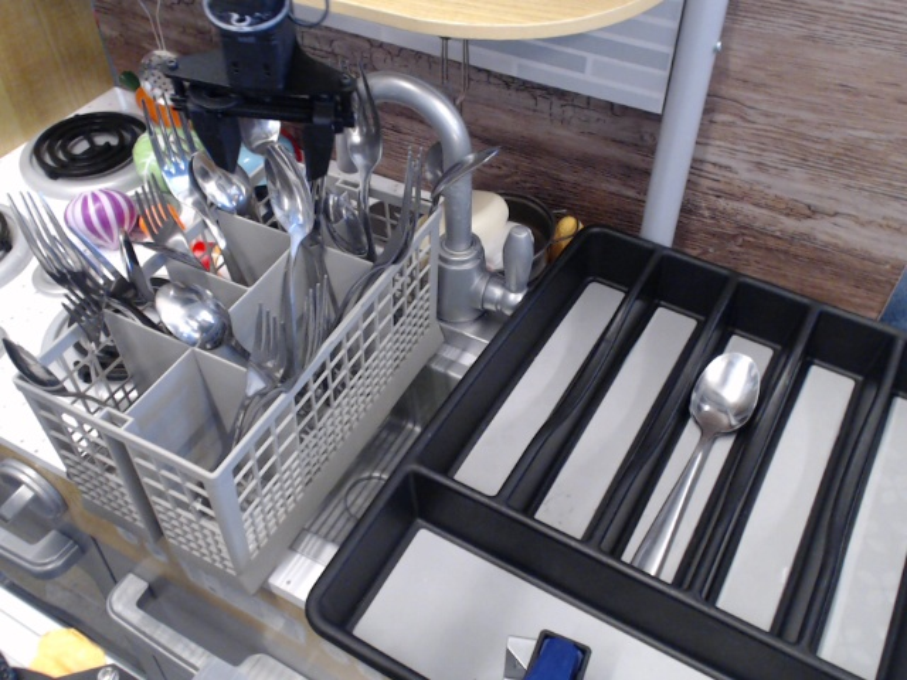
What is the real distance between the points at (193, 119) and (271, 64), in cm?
6.2
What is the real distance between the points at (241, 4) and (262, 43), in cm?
2.2
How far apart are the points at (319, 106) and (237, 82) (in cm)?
4.4
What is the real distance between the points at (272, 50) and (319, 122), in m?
0.05
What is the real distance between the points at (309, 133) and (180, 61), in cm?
7.6
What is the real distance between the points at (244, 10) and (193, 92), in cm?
7.2
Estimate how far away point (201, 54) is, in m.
0.46
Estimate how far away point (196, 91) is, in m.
0.46
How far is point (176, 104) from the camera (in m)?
0.47
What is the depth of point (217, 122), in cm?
47.3
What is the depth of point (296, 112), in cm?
47.0
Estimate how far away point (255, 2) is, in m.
0.40
